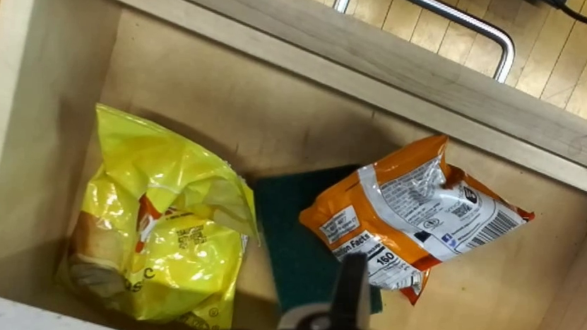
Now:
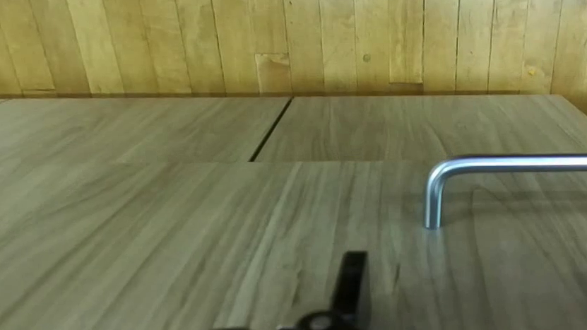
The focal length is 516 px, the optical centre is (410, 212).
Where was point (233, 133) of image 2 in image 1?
hidden
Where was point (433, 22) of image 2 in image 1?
hidden
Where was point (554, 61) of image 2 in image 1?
hidden
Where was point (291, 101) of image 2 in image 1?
hidden
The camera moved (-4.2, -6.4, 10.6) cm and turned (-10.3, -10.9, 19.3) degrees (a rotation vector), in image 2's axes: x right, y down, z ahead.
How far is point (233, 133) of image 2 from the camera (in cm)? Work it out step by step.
Match in image 1: hidden, so can't triangulate
Depth ~ 65.7 cm
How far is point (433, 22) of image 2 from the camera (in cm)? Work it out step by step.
Match in image 1: hidden, so can't triangulate
Depth ~ 86.7 cm
